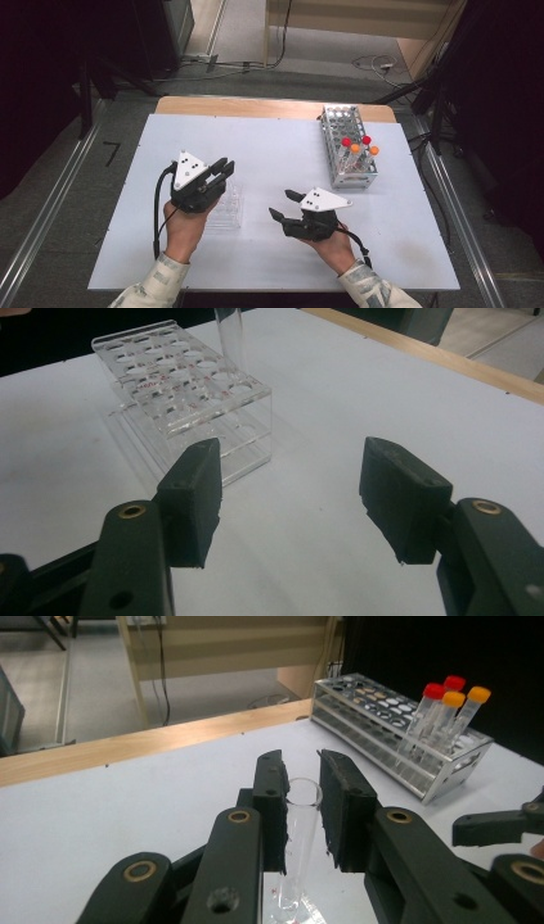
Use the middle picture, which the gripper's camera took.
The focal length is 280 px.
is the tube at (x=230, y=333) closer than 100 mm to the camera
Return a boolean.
False

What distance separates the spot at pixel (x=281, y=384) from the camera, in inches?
About 13.0 in

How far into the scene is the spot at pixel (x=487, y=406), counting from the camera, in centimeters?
About 30.2 cm

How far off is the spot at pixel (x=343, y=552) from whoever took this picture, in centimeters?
About 18.7 cm

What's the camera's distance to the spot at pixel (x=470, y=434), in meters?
About 0.270 m

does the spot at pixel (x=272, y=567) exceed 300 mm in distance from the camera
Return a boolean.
False

